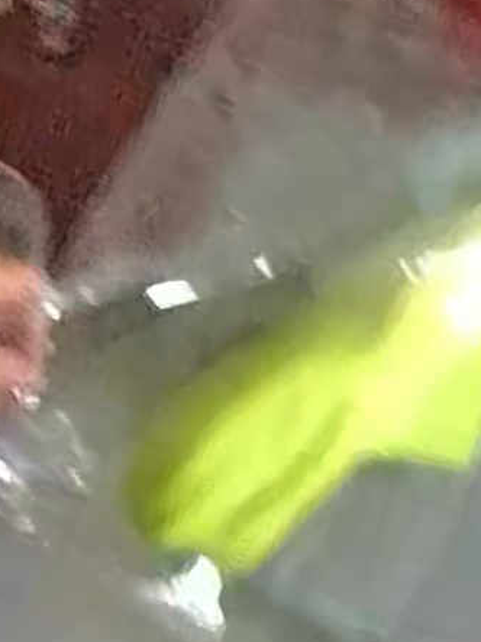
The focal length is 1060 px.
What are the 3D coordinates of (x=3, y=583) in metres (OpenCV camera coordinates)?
(-0.142, 0.158, 0.621)

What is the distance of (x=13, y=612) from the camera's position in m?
0.618

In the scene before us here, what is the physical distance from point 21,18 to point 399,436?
17.38 inches

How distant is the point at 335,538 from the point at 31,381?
190 millimetres

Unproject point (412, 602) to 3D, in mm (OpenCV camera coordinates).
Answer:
(90, 148, 549)

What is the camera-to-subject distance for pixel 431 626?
1.803ft

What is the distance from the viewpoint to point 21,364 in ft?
1.470

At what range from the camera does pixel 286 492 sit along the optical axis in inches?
18.71

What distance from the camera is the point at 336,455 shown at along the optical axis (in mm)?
476

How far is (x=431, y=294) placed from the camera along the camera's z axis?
48.7 centimetres

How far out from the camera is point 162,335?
1.745ft

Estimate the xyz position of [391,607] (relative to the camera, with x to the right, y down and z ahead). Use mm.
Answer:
(81, 153, 555)

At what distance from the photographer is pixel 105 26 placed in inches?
30.66

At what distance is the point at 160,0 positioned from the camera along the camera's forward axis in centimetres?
78.6
